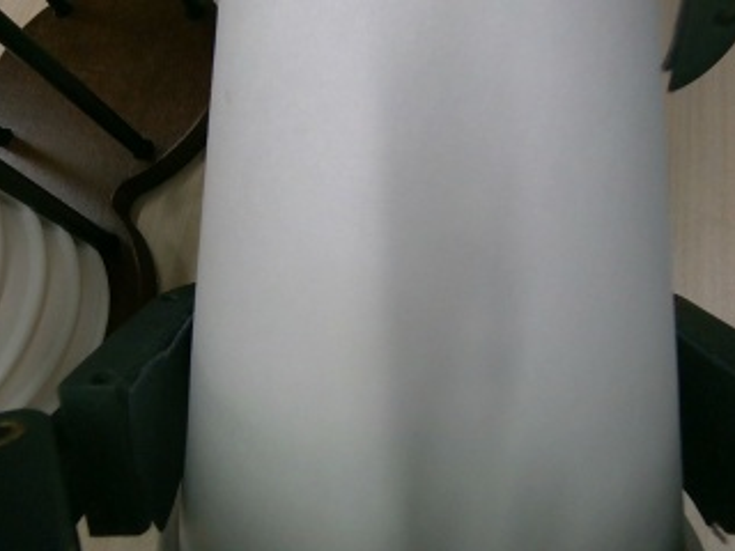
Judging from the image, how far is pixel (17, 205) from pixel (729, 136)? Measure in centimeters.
21.3 centimeters
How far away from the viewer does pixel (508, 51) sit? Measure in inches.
2.2 inches
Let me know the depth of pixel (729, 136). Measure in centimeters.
15.6 centimeters
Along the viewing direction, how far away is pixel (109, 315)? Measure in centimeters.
16.1 centimeters
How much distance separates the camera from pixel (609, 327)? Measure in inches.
2.3 inches
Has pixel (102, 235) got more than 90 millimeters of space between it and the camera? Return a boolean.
true
